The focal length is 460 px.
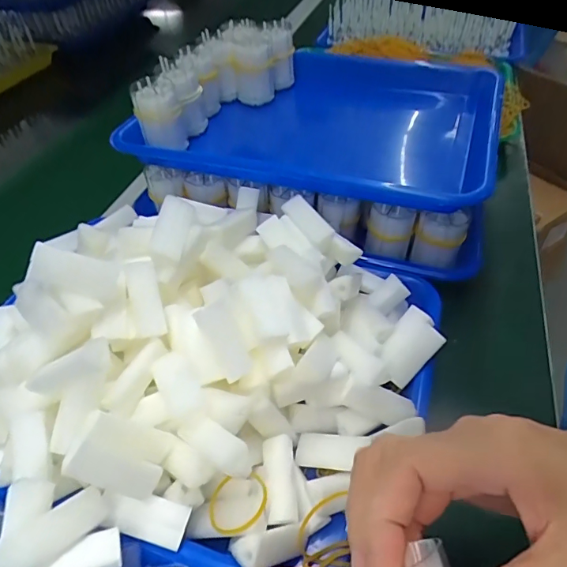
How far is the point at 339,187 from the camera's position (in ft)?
1.168

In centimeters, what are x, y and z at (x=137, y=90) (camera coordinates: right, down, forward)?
(-12.3, -16.4, 38.8)

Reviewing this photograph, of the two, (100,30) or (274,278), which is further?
(100,30)

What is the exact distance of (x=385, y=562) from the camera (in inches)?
6.07

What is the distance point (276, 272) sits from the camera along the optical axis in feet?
0.964

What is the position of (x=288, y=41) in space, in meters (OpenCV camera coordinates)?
(0.005, -0.254, 0.481)

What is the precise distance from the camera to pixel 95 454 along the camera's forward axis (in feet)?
0.717

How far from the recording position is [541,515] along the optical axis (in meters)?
0.170

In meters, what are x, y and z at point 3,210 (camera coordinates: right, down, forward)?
(-0.557, -0.145, 0.912)

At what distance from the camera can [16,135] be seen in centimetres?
78.5

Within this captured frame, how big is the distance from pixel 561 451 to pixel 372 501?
0.075 meters

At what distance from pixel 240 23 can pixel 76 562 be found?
0.496 metres

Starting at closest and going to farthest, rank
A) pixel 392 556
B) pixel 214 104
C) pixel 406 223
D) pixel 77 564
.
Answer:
pixel 392 556
pixel 77 564
pixel 406 223
pixel 214 104

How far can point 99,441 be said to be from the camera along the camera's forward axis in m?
0.222

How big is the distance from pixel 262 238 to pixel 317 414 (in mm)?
129

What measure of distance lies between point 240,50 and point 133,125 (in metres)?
0.142

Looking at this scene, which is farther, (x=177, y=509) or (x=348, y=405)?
(x=348, y=405)

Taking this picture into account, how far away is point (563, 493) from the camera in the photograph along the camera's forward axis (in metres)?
0.169

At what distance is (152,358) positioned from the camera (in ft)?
0.879

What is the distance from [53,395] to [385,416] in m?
0.192

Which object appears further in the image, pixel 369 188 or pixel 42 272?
pixel 369 188

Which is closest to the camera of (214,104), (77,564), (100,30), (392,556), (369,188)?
(392,556)

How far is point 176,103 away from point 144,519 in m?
0.331
